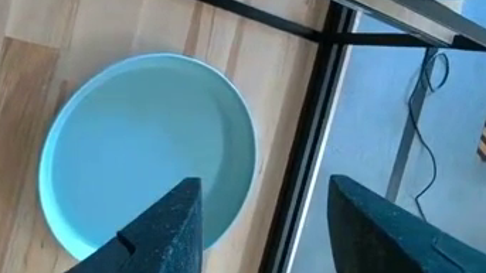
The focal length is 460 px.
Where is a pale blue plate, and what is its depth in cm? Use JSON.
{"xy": [152, 129], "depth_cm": 38.4}
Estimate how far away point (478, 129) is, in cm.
216.9
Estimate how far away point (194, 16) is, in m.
0.385
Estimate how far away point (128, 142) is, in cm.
37.5
